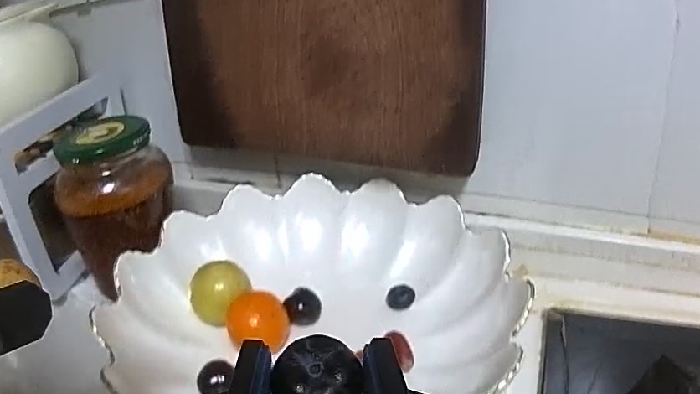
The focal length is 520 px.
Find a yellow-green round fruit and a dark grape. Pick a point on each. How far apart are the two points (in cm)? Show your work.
Yellow-green round fruit: pixel (218, 290), depth ≈ 36.9 cm
Dark grape: pixel (305, 305), depth ≈ 37.2 cm
Offset in the image plane ≈ 6.4 cm
Depth offset = 37.2 - 36.9 = 0.3 cm
Distance = sqrt(offset in the image plane^2 + depth offset^2) = sqrt(6.4^2 + 0.3^2) = 6.4 cm
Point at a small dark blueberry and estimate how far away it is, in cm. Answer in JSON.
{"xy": [317, 381], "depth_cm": 11.6}
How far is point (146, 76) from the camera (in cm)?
49.4
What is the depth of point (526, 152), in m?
0.39
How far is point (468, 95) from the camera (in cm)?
34.8
